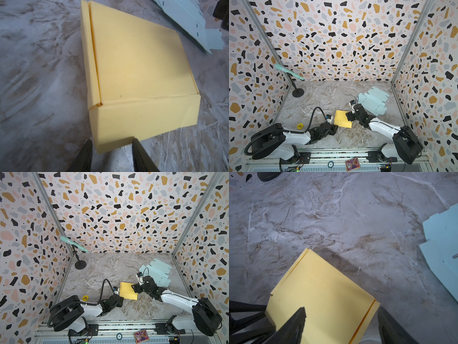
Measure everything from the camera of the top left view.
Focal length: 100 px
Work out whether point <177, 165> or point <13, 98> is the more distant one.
point <177, 165>

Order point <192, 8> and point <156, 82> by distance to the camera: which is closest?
point <156, 82>

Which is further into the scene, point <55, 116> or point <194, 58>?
point <194, 58>

